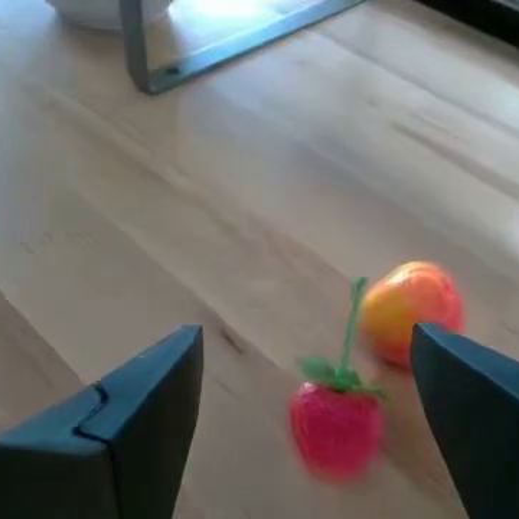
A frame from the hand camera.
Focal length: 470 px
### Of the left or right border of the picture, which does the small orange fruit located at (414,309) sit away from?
left

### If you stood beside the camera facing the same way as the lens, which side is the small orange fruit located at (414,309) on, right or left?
right

